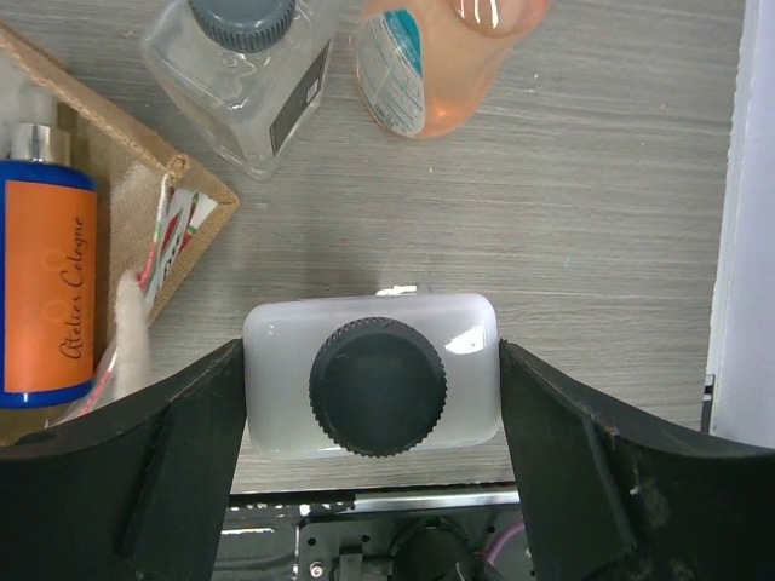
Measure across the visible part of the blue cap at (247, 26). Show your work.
Physical size ≈ 2.9 cm
Endpoints: (200, 26), (288, 26)
Apparent size = 288 - 200 = 88 px
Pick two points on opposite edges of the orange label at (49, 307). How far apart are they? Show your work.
Physical size ≈ 11.4 cm
Endpoints: (48, 390), (51, 186)
Apparent size = √((51 - 48)² + (390 - 186)²) = 204 px
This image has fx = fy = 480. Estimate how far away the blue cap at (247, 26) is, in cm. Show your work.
Depth = focal length × physical size / apparent size = 480 × 2.9 / 88 = 15.8 cm
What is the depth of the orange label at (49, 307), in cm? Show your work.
Depth = focal length × physical size / apparent size = 480 × 11.4 / 204 = 26.8 cm
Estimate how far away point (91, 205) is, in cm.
28.2
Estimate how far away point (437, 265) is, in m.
0.35
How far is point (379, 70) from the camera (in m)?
0.27
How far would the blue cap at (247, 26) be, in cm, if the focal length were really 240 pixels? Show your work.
Depth = focal length × physical size / apparent size = 240 × 2.9 / 88 = 7.9 cm
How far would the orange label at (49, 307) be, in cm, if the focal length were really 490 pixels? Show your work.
Depth = focal length × physical size / apparent size = 490 × 11.4 / 204 = 27.4 cm
